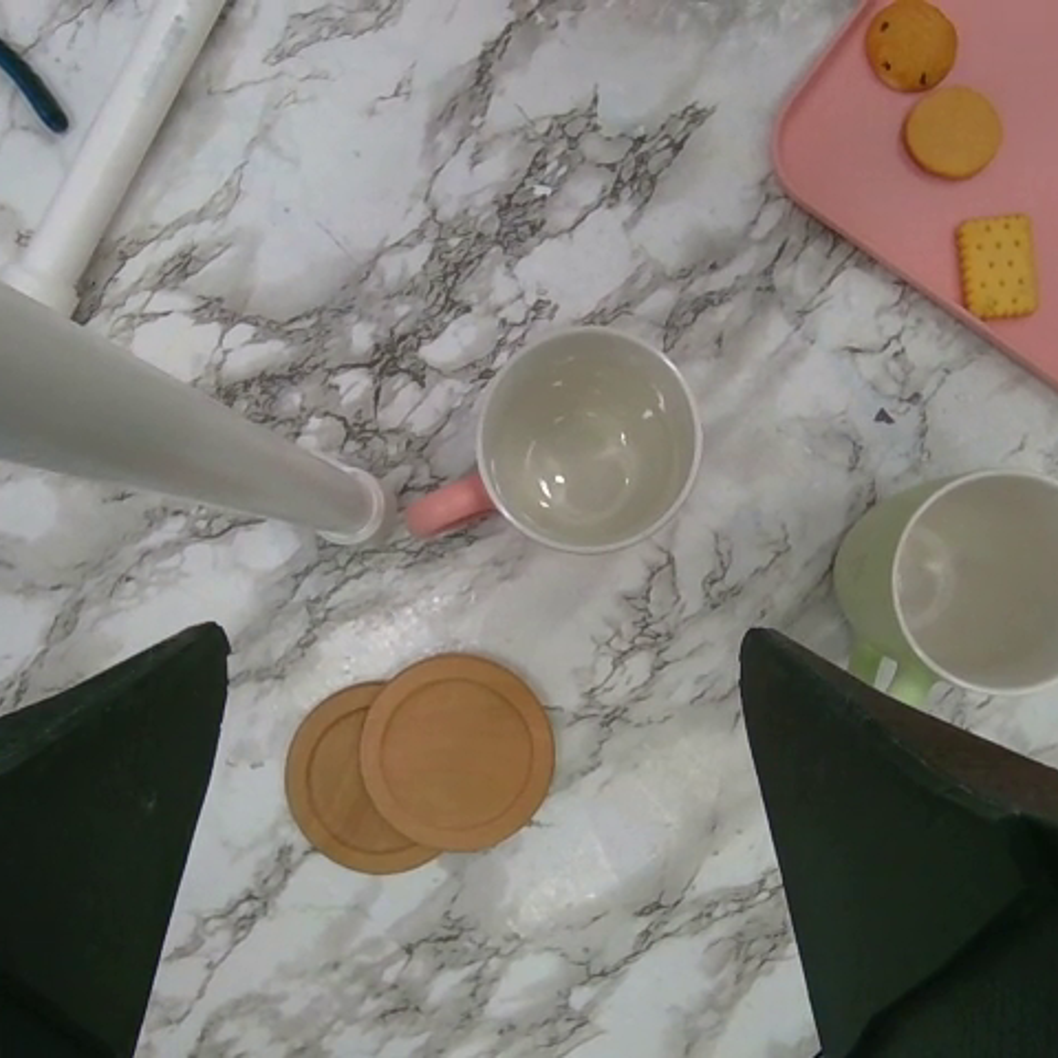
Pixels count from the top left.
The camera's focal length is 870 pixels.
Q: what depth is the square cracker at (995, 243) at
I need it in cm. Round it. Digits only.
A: 40
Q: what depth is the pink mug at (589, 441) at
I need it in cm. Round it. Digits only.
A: 40
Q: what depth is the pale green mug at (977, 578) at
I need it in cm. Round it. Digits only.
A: 38
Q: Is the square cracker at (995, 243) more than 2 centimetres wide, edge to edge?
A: yes
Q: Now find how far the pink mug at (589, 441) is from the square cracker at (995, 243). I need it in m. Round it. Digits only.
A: 0.21
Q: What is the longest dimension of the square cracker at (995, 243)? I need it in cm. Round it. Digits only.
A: 5
